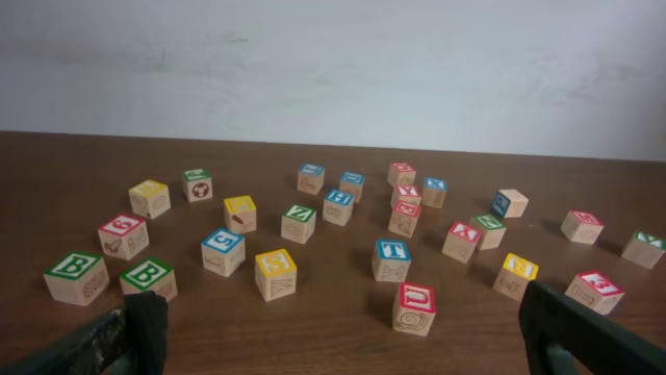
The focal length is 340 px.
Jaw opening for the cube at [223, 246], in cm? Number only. 4.5
